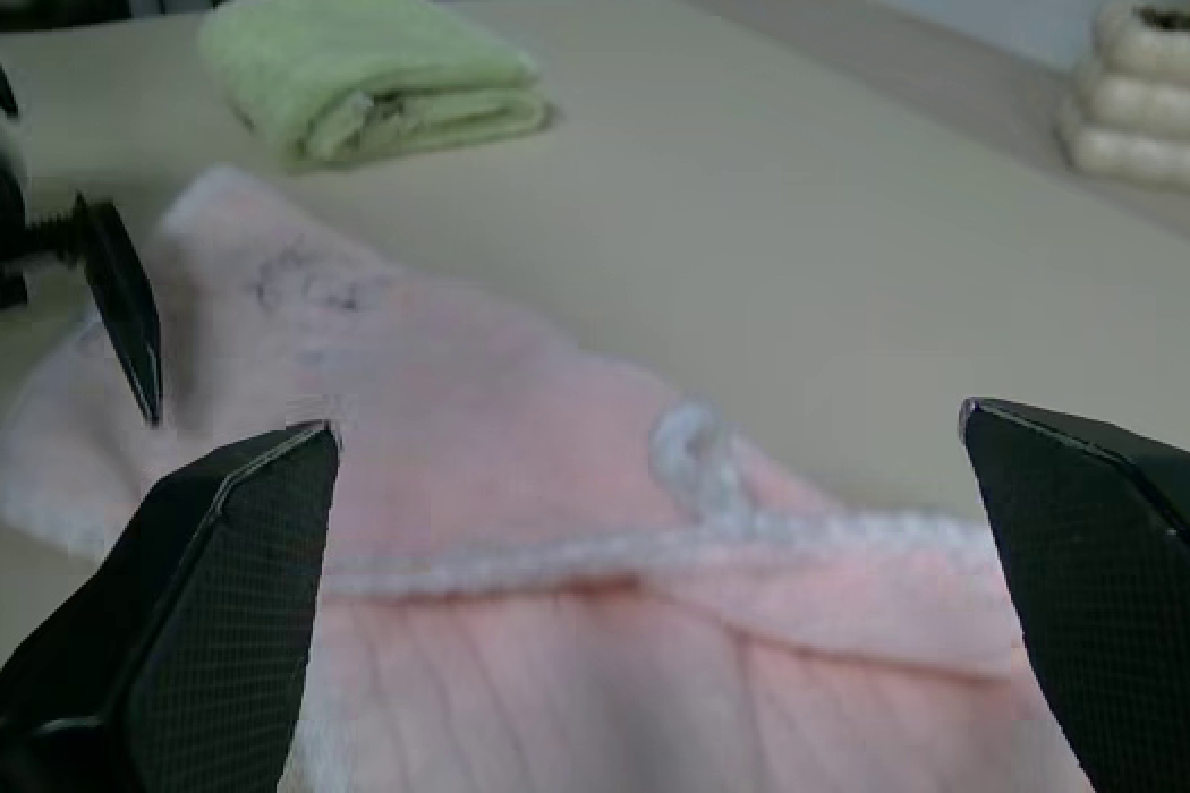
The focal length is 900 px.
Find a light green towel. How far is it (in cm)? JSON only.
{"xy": [341, 75], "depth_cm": 42.0}
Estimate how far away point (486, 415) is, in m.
0.29
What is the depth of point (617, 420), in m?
0.29
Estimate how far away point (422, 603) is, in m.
0.23
